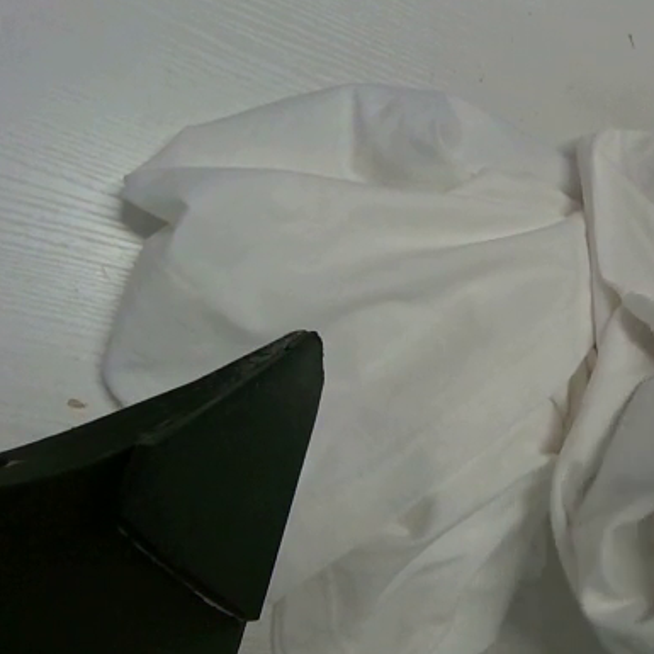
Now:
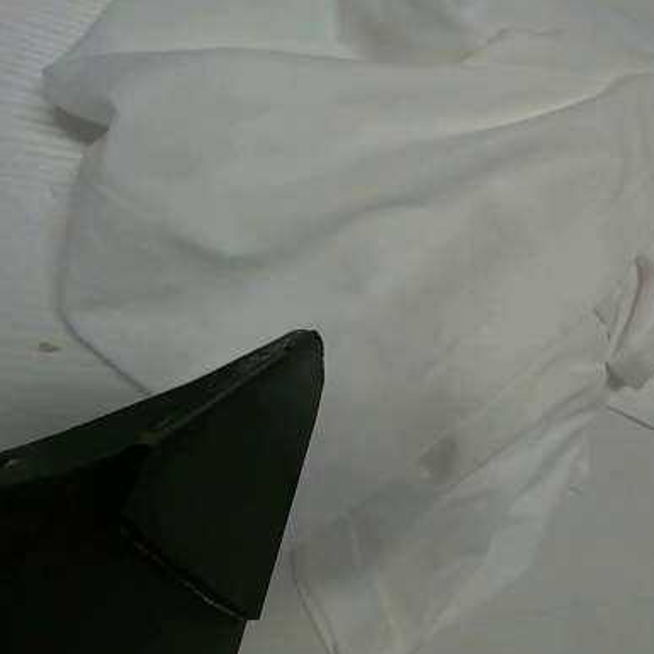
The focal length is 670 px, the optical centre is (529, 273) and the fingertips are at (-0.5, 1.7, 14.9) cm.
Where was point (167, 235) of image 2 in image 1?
[207, 310]
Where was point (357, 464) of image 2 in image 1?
[343, 520]
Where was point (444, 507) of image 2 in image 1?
[417, 569]
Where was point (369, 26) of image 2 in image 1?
[379, 159]
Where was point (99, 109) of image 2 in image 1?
[170, 207]
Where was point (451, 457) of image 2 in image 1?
[427, 516]
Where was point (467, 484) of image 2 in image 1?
[439, 548]
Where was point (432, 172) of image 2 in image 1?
[422, 274]
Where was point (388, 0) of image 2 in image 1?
[396, 142]
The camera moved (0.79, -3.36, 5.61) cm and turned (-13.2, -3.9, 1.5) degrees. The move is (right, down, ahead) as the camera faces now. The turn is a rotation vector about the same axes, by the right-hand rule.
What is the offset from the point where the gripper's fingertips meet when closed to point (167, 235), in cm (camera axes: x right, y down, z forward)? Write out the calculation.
Match in image 1: (207, 310)
Lens distortion: small
Corrected for the turn = (207, 310) rotated by (13.2, 3.9, -1.5) degrees = (257, 163)
Shift in x = 257 - 167 = 90 px
Pixels from centre = 257 - 529 = -272 px
Depth = (focal length × move right - pixels from centre × move ahead) / shift = (670 × 0.79 - (-272) × 5.61) / 90 = (529.3 - (-1525.92)) / 90 = 2055.22 / 90 = 22.8 cm
Right of the camera = (x - centre x) × depth / focal length = (167 - 529) × 22.8 / 670 = -12.3 cm
Down from the camera = (y - centre y) × depth / focal length = (235 - 273) × 22.8 / 670 = -1.3 cm
Offset = (right, down, depth) - fingertips = (-12.3, -1.3, 22.8) - (-0.5, 1.7, 14.9) = (-11.8, -3.0, 7.9) cm
If I closed now, would that point be between the fingertips? no
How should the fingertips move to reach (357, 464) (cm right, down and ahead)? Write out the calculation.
Match in image 1: (343, 520)
Lens distortion: small
Corrected for the turn = (343, 520) rotated by (13.2, 3.9, -1.5) degrees = (404, 357)
Shift in y = 357 - 464 = -107 px
Pixels from centre = 357 - 273 = 84 px
Depth = (focal length × move down - pixels from centre × move ahead) / shift = (670 × (-3.36) - 84 × 5.61) / (-107) = (-2251.2 - 471.24) / (-107) = -2722.44 / (-107) = 25.4 cm
Right of the camera = (x - centre x) × depth / focal length = (357 - 529) × 25.4 / 670 = -6.5 cm
Down from the camera = (y - centre y) × depth / focal length = (464 - 273) × 25.4 / 670 = 7.2 cm
Offset = (right, down, depth) - fingertips = (-6.5, 7.2, 25.4) - (-0.5, 1.7, 14.9) = (-6.0, 5.5, 10.5) cm
If I closed now, would that point be between the fingertips? no
